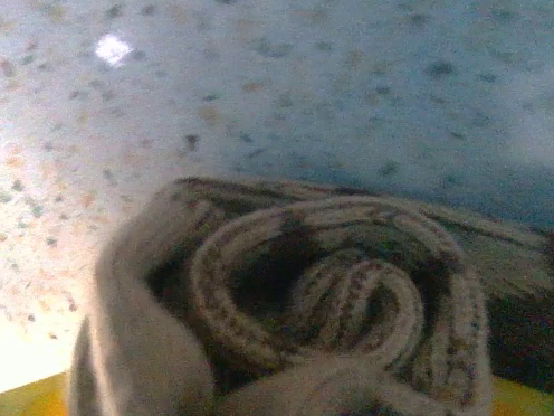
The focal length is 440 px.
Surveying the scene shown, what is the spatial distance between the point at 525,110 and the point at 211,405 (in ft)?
0.21

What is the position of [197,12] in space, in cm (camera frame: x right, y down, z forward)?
(-1.3, -3.1, 6.8)

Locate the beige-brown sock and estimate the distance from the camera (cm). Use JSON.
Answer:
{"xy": [289, 305], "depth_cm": 7.2}

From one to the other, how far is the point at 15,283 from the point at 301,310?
3.37 inches

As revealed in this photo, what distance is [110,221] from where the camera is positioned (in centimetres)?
9.5

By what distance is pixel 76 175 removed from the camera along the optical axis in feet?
0.29

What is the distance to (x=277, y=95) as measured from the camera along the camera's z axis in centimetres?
7.3

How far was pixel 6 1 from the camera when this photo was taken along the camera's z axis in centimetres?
7.2

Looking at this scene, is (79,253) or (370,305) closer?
(370,305)

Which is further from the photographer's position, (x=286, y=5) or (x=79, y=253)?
(x=79, y=253)

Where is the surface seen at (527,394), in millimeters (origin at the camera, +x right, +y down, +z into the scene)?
(39, 29, 68)

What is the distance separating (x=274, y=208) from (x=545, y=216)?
4.7cm

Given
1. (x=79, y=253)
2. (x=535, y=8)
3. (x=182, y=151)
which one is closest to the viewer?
(x=535, y=8)

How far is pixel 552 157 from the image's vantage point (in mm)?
70

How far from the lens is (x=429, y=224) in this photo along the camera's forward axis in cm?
6.8

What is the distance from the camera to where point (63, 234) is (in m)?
0.10

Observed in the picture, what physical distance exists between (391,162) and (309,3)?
1.16 inches

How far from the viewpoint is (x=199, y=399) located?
0.194 ft
